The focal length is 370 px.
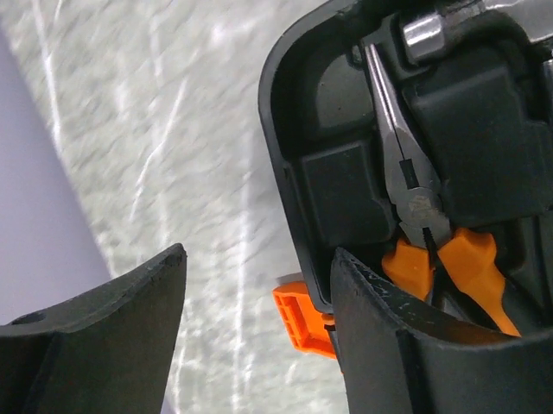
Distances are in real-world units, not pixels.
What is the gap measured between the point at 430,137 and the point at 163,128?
13.1 cm

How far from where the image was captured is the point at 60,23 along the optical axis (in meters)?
0.194

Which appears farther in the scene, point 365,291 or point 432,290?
point 432,290

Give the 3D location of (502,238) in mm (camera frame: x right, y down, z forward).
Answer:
(77, 11, 126)

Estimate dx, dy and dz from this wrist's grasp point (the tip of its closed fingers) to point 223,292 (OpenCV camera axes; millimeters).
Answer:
(-23, 31, 66)

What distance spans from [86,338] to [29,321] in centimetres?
1.5

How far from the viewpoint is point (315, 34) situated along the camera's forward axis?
0.389 feet

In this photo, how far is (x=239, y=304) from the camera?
0.213 metres

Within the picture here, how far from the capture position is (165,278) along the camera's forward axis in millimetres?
115

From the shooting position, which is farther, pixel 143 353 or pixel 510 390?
pixel 143 353

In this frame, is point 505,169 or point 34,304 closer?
point 505,169

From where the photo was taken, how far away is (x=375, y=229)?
13.5 centimetres

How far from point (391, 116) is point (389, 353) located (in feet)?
0.259

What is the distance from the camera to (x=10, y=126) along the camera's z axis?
0.230 metres

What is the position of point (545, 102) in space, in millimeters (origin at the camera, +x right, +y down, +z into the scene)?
(77, -30, 106)

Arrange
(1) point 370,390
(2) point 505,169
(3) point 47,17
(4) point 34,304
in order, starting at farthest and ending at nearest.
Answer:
1. (4) point 34,304
2. (3) point 47,17
3. (2) point 505,169
4. (1) point 370,390

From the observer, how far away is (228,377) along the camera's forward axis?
23.9cm

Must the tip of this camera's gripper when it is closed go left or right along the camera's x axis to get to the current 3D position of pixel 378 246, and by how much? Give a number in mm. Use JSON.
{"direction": "right", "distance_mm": 45}

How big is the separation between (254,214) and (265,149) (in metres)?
0.034

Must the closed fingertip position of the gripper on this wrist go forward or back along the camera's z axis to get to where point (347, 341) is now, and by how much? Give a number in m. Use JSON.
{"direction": "back", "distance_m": 0.040}

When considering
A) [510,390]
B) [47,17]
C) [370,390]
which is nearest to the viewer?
[510,390]

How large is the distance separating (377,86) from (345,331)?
79 mm

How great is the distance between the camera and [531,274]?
0.126m

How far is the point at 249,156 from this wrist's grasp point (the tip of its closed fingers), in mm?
52

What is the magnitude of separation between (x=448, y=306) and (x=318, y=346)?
2.82 inches

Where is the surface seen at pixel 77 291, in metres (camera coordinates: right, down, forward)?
(-0.138, 0.059, 0.256)

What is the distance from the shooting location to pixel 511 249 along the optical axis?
126 mm
